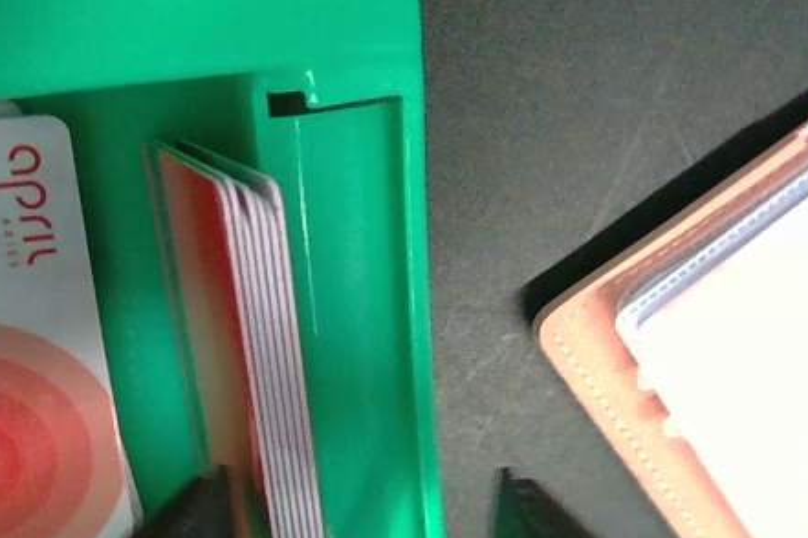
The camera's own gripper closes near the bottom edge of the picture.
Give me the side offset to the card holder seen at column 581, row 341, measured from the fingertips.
From here, 0.039 metres to the right.
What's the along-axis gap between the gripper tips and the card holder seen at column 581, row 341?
0.041 metres.
